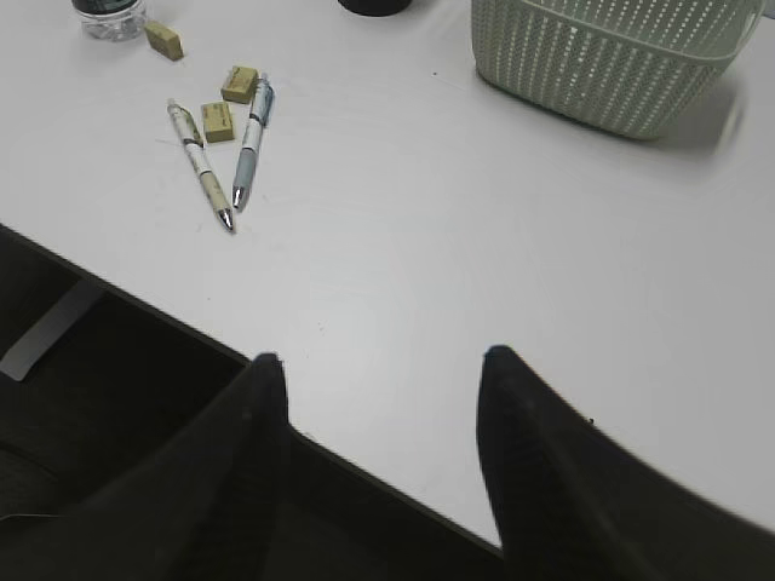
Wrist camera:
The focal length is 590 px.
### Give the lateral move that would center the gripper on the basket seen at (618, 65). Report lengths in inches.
Right by 6.9 inches

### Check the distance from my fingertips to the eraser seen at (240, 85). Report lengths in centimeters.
About 42.3 centimeters

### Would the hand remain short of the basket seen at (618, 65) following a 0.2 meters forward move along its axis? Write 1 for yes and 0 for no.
1

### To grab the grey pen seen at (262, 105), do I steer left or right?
Left

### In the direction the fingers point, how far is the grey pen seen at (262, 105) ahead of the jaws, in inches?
About 15.4 inches

